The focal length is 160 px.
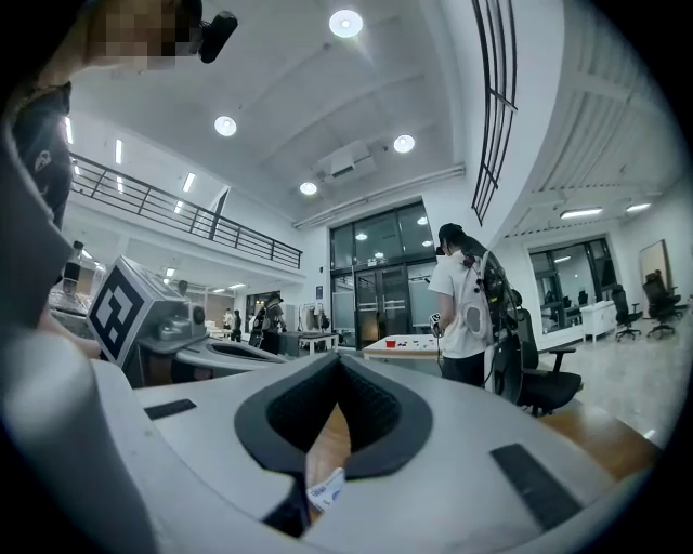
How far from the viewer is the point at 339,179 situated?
410.6 cm

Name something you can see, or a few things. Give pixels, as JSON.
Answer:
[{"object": "pack", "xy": [326, 488]}]

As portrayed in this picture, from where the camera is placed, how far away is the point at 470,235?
3.187 meters

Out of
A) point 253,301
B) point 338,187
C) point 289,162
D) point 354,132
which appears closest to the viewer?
point 354,132

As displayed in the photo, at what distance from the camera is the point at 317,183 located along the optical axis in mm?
4481

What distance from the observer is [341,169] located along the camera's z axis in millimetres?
3351

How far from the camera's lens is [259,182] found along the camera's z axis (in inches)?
167.31

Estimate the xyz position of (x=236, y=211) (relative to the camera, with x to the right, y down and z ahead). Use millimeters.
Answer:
(-2978, -1775, 3898)

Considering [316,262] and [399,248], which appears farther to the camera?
[316,262]

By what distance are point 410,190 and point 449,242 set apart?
3.973m

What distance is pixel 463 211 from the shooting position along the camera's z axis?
331.0cm

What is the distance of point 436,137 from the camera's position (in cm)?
278.6

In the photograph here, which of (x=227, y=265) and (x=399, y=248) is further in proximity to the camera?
(x=399, y=248)

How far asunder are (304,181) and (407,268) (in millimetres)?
3963

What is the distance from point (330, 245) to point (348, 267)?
108.8 cm

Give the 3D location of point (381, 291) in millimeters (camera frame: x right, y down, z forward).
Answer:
(1026, 443, 4377)

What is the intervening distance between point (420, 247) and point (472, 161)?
237.4 centimetres

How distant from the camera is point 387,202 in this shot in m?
4.344
